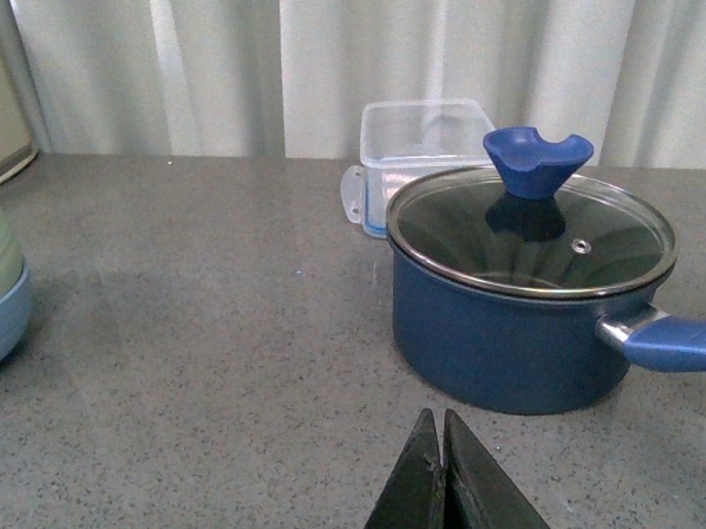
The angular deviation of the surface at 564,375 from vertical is 5 degrees.
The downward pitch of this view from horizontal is 29 degrees.
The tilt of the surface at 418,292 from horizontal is 85 degrees.
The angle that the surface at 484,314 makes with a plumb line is 3 degrees.
